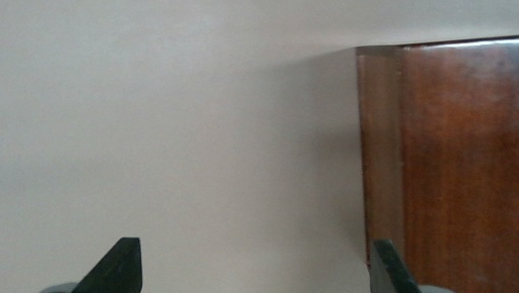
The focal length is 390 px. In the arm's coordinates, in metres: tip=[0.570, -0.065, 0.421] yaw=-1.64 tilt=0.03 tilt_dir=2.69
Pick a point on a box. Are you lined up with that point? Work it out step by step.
Box: pixel (489, 180)
Spot straight below the gripper: (277, 119)
Offset right in the picture ≈ 0.212 m
Offset up in the picture ≈ -0.033 m
Picture right, in the arm's axes = (cos(yaw), sin(yaw)) = (cos(-1.64), sin(-1.64)) = (-0.069, -0.998)
Picture up, in the arm's axes = (-sin(yaw), cos(yaw)) = (0.998, -0.069)
Move = offset right × picture right + offset up × picture up = 0.212 × (-0.069, -0.998) + (-0.033) × (0.998, -0.069) = (-0.048, -0.209) m
Target = tip + move = (0.570, -0.065) + (-0.048, -0.209) = (0.522, -0.274) m
Length of the move = √((-0.048)² + (-0.209)²) = 0.214 m
Lined up (within 0.02 m)? 0.214 ≥ 0.02, so no
